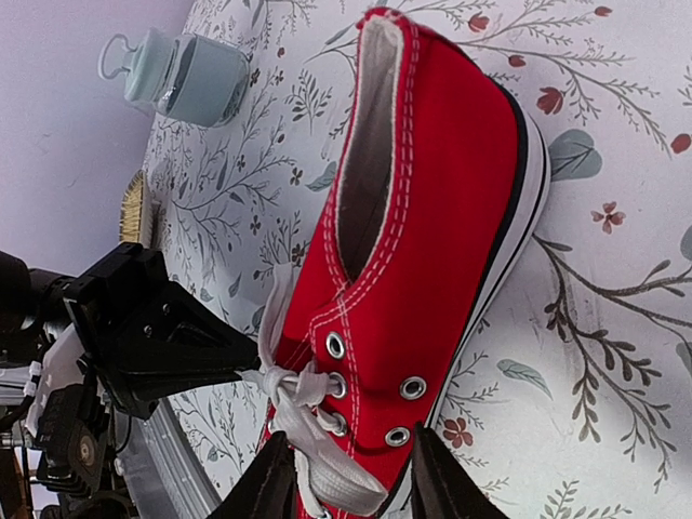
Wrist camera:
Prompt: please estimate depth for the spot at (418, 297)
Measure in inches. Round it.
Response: 4 inches

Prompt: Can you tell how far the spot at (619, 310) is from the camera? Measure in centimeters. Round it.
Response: 10 centimeters

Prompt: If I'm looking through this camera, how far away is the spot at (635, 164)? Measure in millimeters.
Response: 94 millimeters

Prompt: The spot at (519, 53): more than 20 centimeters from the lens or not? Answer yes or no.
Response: no

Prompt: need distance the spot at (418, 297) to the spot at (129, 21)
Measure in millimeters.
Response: 750 millimeters

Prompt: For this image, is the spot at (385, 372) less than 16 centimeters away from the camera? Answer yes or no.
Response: yes

